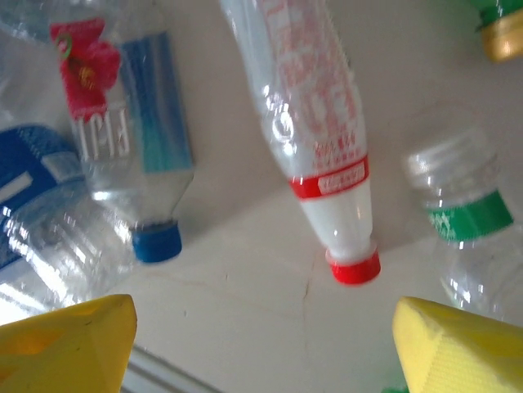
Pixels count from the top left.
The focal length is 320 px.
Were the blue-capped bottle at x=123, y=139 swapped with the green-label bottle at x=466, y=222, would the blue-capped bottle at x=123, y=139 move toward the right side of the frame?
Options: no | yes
yes
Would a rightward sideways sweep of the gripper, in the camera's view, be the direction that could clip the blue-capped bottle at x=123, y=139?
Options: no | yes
no
